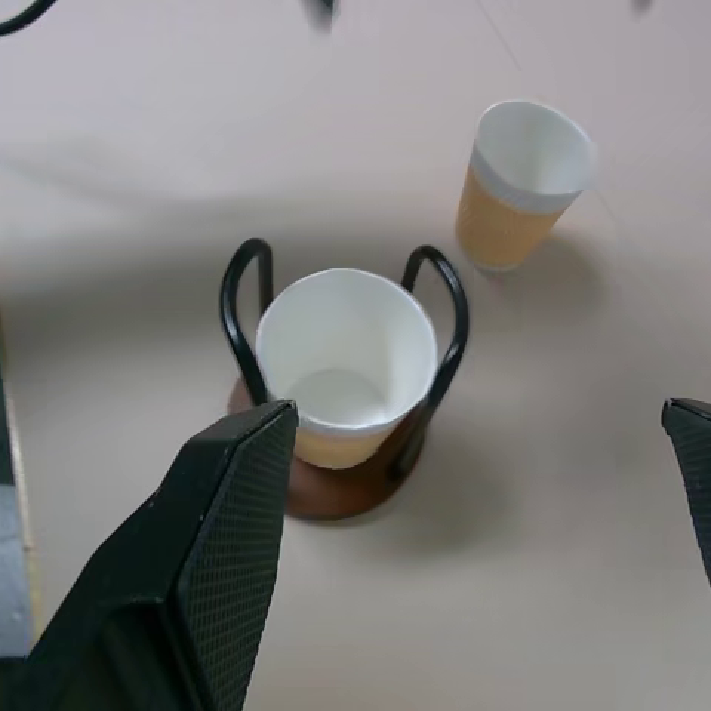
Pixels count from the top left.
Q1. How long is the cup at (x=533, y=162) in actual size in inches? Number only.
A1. 3.9

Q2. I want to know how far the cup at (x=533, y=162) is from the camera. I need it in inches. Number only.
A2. 13.9

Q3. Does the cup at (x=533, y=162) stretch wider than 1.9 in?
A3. Yes.

